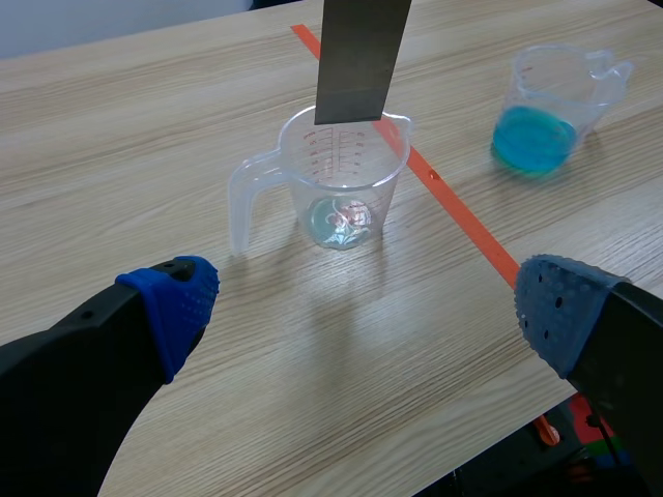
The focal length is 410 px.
Is the point at (x=367, y=54) further back in the scene than the point at (x=269, y=183)? No.
Work out how far the point at (x=484, y=204) is from the camera's viewpoint. Roughly 37.6 centimeters from the viewpoint.
Quick one: depth of the point at (x=189, y=313)? Roughly 9.8 centimeters from the viewpoint.
How much greater is the camera distance to the point at (x=581, y=188) than to the point at (x=633, y=318)? 31.6 centimeters farther.
What's the z-distance of the point at (x=225, y=467) from the camera? It's 24.6 centimeters away.
